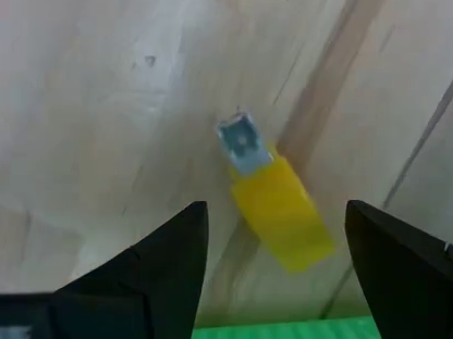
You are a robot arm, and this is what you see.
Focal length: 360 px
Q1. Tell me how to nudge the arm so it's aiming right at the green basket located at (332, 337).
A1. Right 16 millimetres / down 41 millimetres

